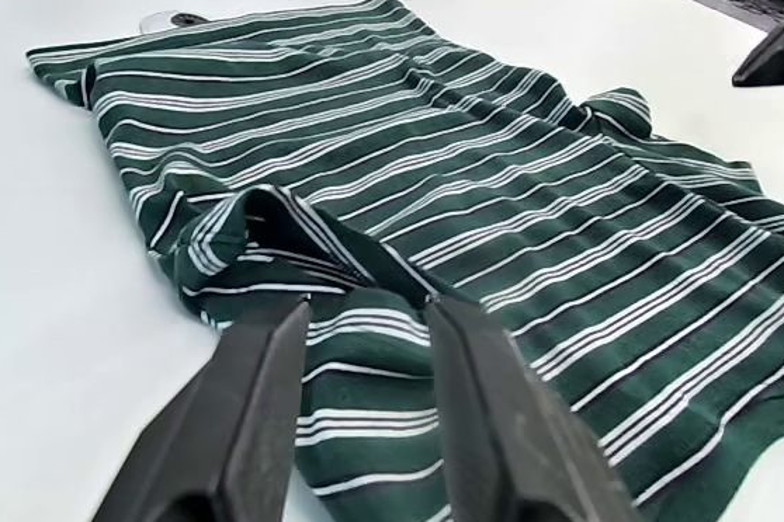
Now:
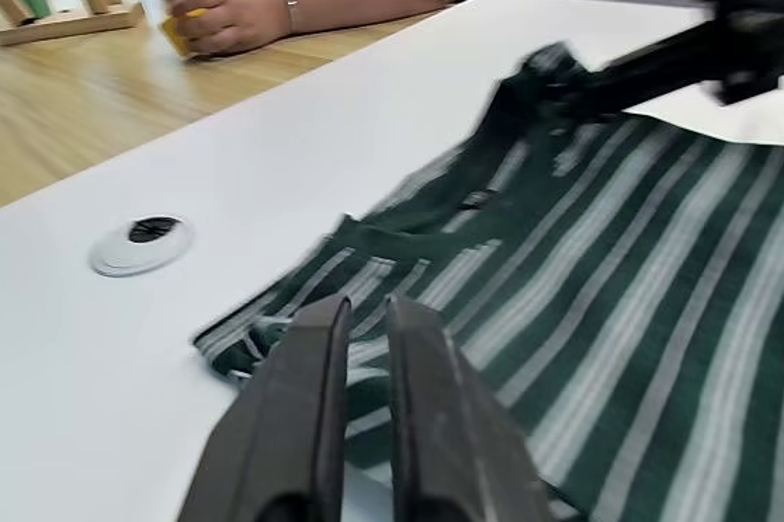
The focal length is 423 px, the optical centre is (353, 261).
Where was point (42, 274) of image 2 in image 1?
[99, 25]
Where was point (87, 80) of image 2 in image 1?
out of view
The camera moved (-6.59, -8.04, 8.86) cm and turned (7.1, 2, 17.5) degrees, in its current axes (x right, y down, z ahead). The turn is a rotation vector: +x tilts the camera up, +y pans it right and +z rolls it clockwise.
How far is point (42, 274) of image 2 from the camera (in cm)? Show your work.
Match in image 1: (99, 25)
Lens distortion: small
With the camera's turn undone = (99, 25) rotated by (-7.1, -2, -17.5) degrees = (41, 169)
Shift in y = 169 - 274 = -105 px
Pixels from centre = 169 - 261 = -92 px
Depth = (focal length × move down - pixels from centre × move ahead) / shift = (423 × (-8.04) - (-92) × 8.86) / (-105) = (-3400.92 - (-815.12)) / (-105) = -2585.8 / (-105) = 24.6 cm
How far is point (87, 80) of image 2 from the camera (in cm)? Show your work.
Match in image 1: out of view, so can't triangulate
Estimated depth ≈ 50.2 cm
